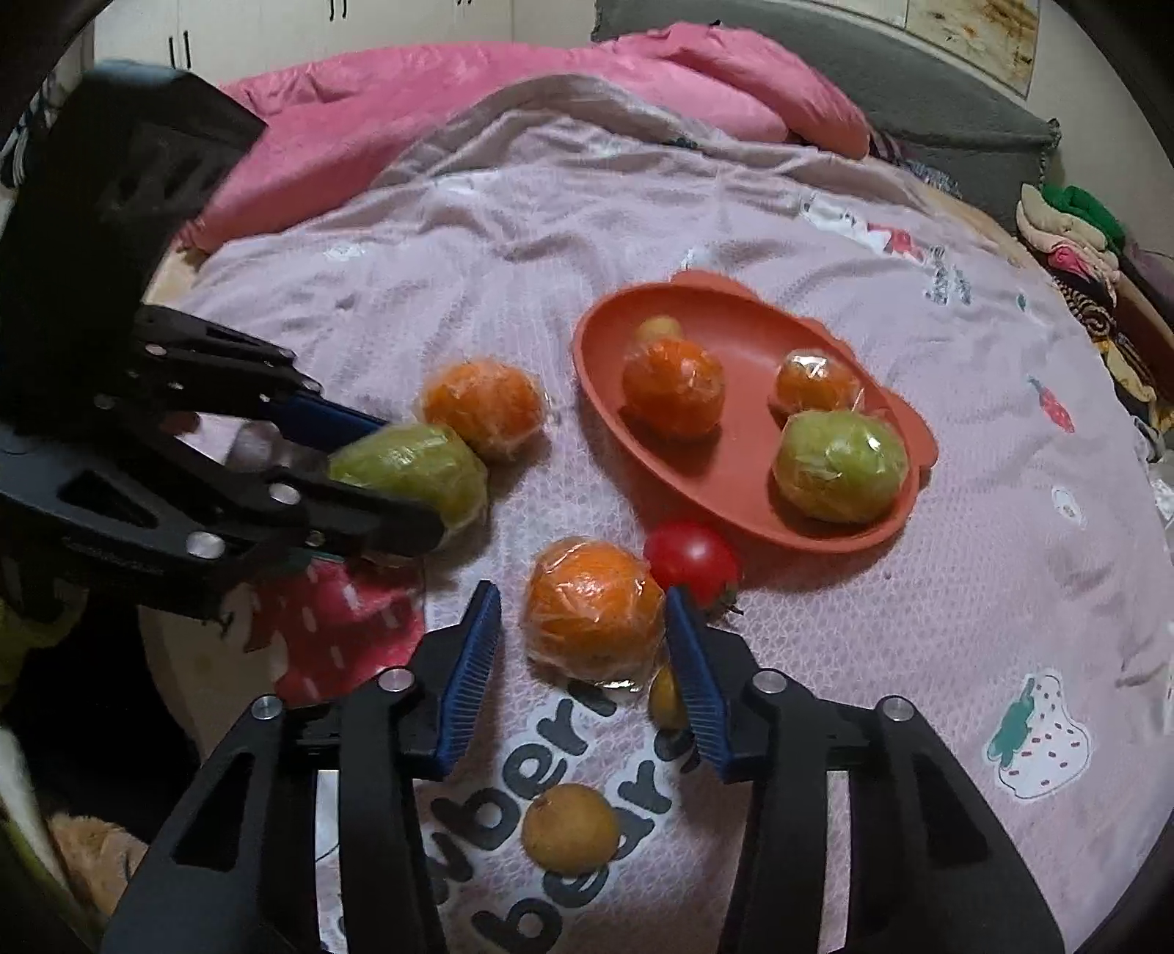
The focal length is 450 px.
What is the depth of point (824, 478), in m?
0.135
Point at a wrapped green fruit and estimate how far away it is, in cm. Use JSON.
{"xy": [417, 470], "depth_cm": 12.6}
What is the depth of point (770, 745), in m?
0.064
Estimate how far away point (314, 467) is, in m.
0.154
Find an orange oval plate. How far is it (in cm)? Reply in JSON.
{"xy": [742, 470], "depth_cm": 16.9}
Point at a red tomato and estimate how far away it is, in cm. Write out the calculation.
Location: (694, 561)
Edges: (649, 534), (738, 591)
Size in the image = sqrt((738 - 649)^2 + (591 - 534)^2) = 106 px
Physical size: about 3.3 cm
Distance = focal length * physical size / size in the image = 450 * 3.3 / 106 = 14.0 cm
